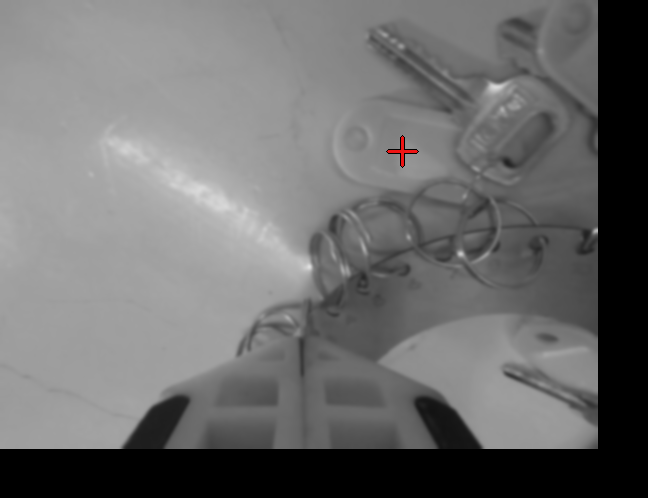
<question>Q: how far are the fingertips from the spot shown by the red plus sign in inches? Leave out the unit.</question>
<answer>2.4</answer>
